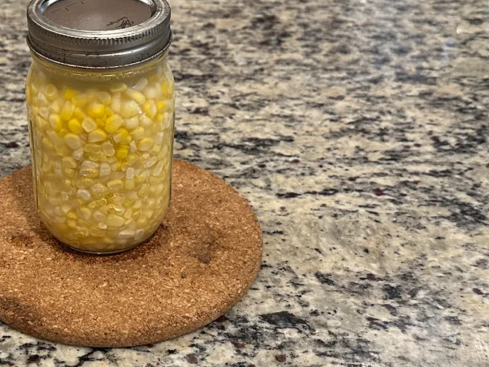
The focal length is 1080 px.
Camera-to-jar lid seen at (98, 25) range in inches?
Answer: 22.2
